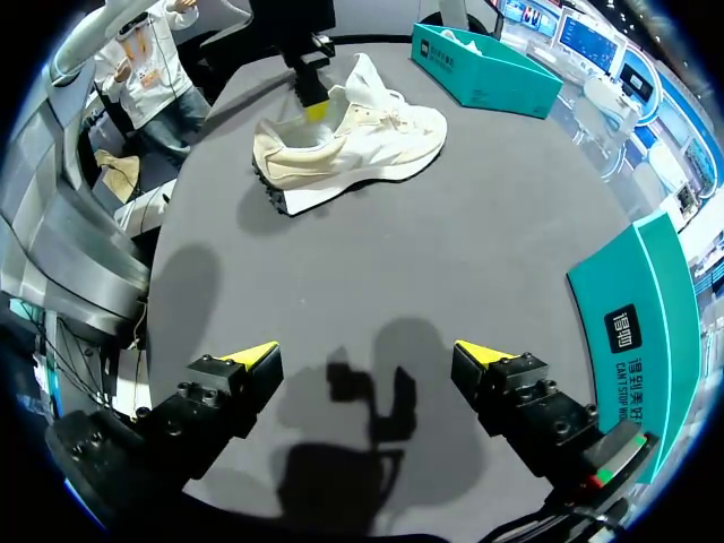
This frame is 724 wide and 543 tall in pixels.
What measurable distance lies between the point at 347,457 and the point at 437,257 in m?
0.243

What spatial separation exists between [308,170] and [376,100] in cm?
11.4

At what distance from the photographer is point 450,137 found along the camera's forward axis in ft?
1.219

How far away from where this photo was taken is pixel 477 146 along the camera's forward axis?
36.4 centimetres

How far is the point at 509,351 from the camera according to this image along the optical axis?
22.2 cm

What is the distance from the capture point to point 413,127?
287 mm

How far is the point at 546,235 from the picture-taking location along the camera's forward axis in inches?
11.25

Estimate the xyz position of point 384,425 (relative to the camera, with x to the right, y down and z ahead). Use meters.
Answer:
(0.017, 0.163, 0.196)

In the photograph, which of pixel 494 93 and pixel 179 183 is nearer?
pixel 179 183

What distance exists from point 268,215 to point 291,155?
10.1 cm

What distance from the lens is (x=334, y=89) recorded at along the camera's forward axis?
0.783ft

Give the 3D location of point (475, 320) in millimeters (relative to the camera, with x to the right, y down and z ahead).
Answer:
(120, 66, 240)

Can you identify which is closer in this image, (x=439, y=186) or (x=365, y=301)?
(x=365, y=301)

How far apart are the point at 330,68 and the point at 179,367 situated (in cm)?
77.4

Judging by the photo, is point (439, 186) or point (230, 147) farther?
point (230, 147)

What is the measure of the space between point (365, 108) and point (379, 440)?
35.2 cm

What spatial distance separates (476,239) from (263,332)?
0.911 ft

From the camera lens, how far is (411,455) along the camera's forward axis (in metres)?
0.180

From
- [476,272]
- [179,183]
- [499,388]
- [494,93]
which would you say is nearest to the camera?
[499,388]

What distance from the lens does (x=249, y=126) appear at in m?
0.401

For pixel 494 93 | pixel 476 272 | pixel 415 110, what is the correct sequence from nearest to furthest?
pixel 476 272 → pixel 415 110 → pixel 494 93

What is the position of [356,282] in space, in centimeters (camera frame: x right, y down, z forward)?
(-1.1, 2.3, 26.0)

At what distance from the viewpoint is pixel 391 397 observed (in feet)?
0.684
